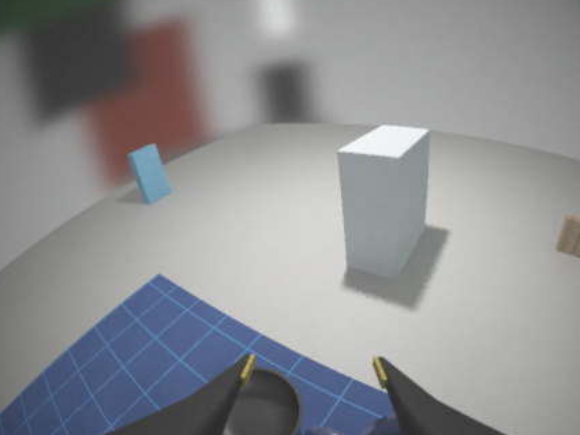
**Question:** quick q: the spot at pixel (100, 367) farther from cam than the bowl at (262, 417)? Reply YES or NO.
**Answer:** YES

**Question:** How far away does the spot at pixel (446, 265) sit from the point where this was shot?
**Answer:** The z-distance from the camera to the spot at pixel (446, 265) is 144.3 centimeters.

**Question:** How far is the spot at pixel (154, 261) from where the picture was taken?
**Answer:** Looking through the camera, the spot at pixel (154, 261) is about 199.3 centimeters away.

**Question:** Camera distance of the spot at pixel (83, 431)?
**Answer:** The scene depth at the spot at pixel (83, 431) is 20.5 centimeters.

